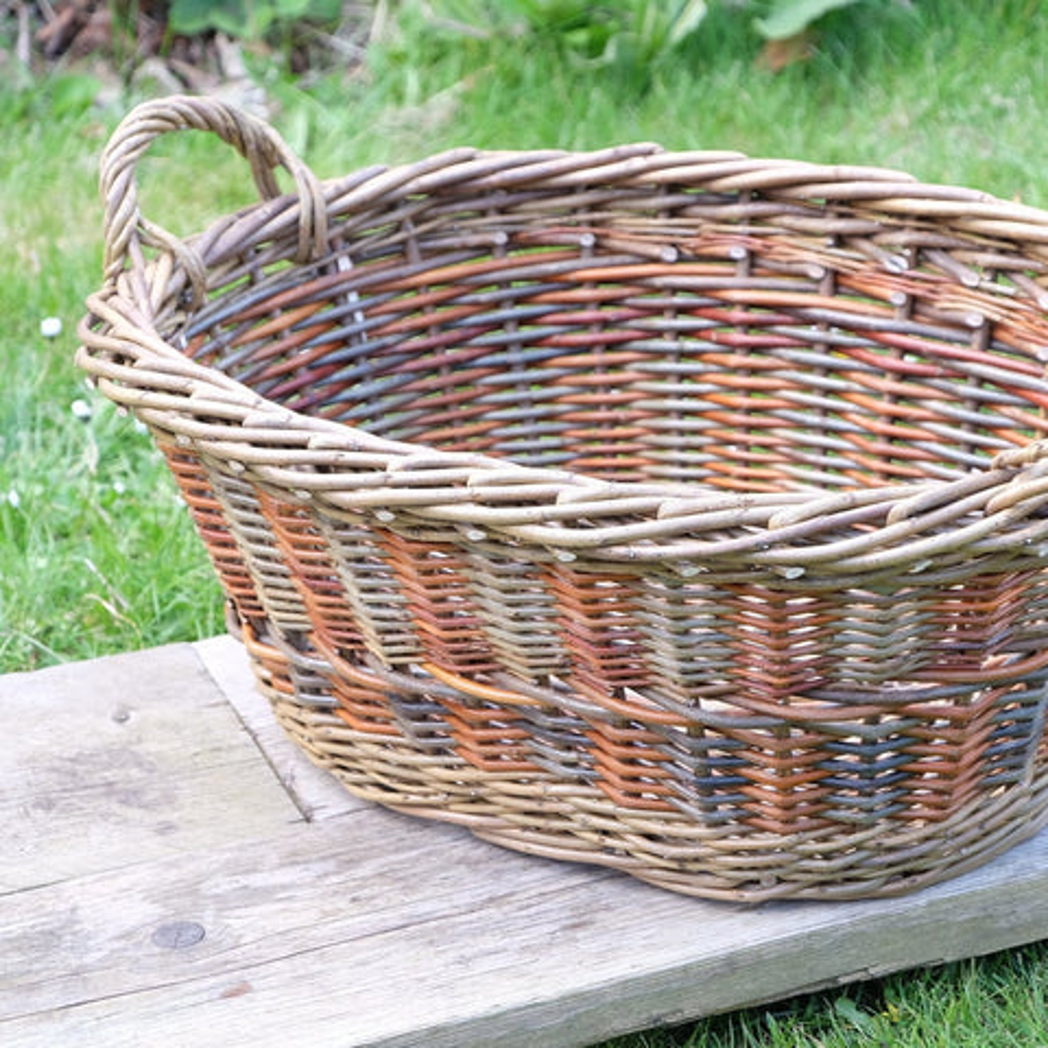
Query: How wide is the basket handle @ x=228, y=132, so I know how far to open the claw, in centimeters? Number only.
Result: 12.0
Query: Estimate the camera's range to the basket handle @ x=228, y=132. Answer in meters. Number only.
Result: 1.440
